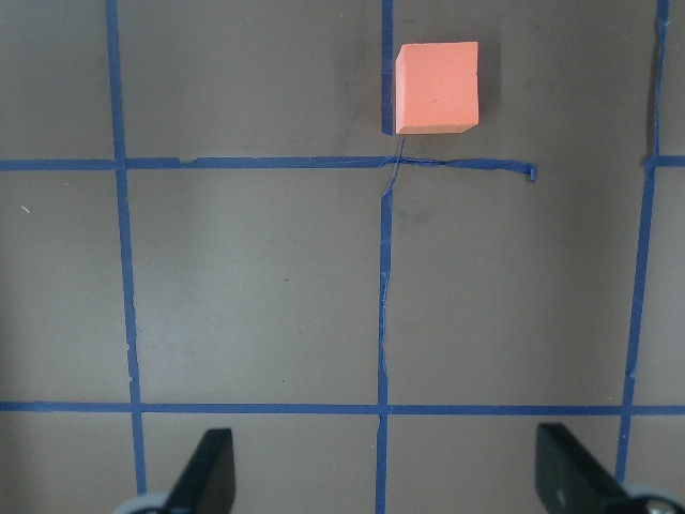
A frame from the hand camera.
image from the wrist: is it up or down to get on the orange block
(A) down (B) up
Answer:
B
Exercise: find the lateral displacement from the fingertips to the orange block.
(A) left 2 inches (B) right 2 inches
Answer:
B
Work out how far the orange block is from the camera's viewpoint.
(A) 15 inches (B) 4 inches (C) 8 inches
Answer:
A
